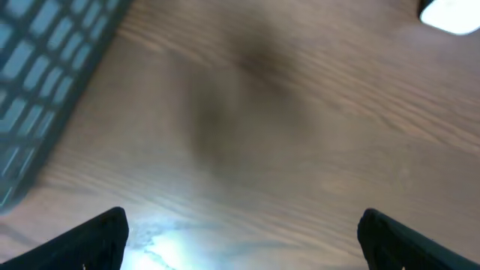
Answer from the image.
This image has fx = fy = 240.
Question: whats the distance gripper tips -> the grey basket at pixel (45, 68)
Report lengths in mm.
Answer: 207 mm

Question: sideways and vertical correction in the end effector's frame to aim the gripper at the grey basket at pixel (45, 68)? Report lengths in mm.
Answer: left: 159 mm; up: 35 mm

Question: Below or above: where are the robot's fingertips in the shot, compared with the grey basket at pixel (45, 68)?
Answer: below

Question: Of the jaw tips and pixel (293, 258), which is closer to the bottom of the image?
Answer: pixel (293, 258)

